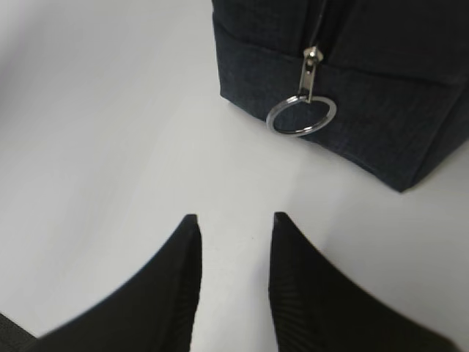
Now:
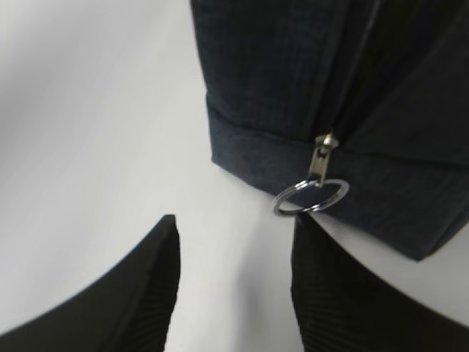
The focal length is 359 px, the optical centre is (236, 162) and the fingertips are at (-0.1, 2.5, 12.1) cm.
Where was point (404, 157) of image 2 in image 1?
[378, 71]
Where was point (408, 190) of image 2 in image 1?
[385, 109]
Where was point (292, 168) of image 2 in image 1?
[286, 87]
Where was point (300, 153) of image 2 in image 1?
[291, 68]
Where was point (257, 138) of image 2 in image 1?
[255, 52]
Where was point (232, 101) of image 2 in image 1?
[233, 12]
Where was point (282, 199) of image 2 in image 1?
[277, 118]
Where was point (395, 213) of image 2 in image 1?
[376, 137]
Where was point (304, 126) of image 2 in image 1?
[293, 39]
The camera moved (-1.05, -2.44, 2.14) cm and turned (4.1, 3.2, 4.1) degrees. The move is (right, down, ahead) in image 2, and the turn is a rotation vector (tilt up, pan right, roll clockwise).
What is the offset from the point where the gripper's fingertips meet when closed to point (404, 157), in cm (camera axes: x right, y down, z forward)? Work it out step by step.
In image 1: (378, 71)
Lens distortion: small
With the camera's turn undone = (378, 71) rotated by (-4.1, -3.2, -4.1) degrees = (348, 91)
Disparity in y = 91 - 157 = -66 px
Pixels from centre = 91 - 162 = -71 px
Depth = (focal length · move down - pixels from centre · move ahead) / disparity = (359 · (-2.44) - (-71) · 2.14) / (-66) = (-875.96 - (-151.94)) / (-66) = -724.02 / (-66) = 11.0 cm
Right of the camera = (x - centre x) · depth / focal length = (404 - 236) · 11.0 / 359 = 5.1 cm
Down from the camera = (y - centre y) · depth / focal length = (157 - 162) · 11.0 / 359 = -0.2 cm
From the fingertips = (right, down, depth) - fingertips = (5.1, -0.2, 11.0) - (-0.1, 2.5, 12.1) = (5.2, -2.7, -1.1) cm
Would the fingertips close on that exact spot? no
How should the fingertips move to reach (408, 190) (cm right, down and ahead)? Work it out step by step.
In image 1: (385, 109)
Lens distortion: small
With the camera's turn undone = (385, 109) rotated by (-4.1, -3.2, -4.1) degrees = (358, 126)
Disparity in y = 126 - 190 = -64 px
Pixels from centre = 126 - 162 = -36 px
Depth = (focal length · move down - pixels from centre · move ahead) / disparity = (359 · (-2.44) - (-36) · 2.14) / (-64) = (-875.96 - (-77.04)) / (-64) = -798.92 / (-64) = 12.5 cm
Right of the camera = (x - centre x) · depth / focal length = (408 - 236) · 12.5 / 359 = 6.0 cm
Down from the camera = (y - centre y) · depth / focal length = (190 - 162) · 12.5 / 359 = 1.0 cm
From the fingertips = (right, down, depth) - fingertips = (6.0, 1.0, 12.5) - (-0.1, 2.5, 12.1) = (6.1, -1.5, 0.4) cm
Would the fingertips close on that exact spot? no
